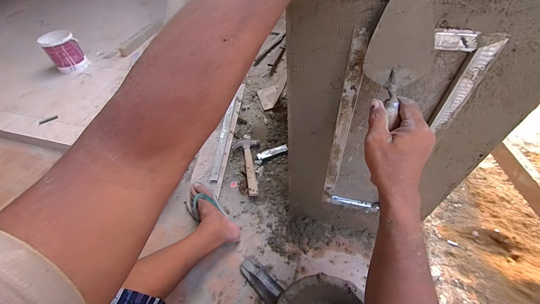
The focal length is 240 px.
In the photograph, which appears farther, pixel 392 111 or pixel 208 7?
pixel 392 111

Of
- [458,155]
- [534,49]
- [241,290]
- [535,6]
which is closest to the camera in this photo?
[535,6]

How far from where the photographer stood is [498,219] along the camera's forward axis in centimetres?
84.5

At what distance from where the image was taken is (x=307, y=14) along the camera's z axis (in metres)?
0.369

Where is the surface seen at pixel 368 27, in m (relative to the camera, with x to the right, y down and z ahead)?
(0.148, -0.187, 0.361)

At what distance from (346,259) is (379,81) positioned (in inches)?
24.40

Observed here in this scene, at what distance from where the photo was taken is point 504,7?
30.4 centimetres

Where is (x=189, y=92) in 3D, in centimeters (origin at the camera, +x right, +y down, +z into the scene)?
(-6.4, -4.7, 19.0)

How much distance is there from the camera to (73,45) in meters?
1.477

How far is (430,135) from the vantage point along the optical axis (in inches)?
11.76

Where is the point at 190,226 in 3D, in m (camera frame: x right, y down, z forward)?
(-0.297, 0.278, 0.895)

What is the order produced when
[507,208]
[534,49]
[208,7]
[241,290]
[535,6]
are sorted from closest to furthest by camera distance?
[208,7]
[535,6]
[534,49]
[241,290]
[507,208]

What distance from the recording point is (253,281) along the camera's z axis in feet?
2.460

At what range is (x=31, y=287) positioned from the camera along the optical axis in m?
0.149

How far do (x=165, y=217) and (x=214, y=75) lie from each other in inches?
33.61

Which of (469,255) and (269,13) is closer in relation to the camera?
(269,13)

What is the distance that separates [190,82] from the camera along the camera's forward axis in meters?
0.188

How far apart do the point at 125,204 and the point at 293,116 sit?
39.9 cm

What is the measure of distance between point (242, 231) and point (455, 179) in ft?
2.130

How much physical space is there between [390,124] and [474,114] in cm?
20.4

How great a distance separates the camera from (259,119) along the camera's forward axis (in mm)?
1107

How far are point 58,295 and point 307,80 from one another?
43.2cm
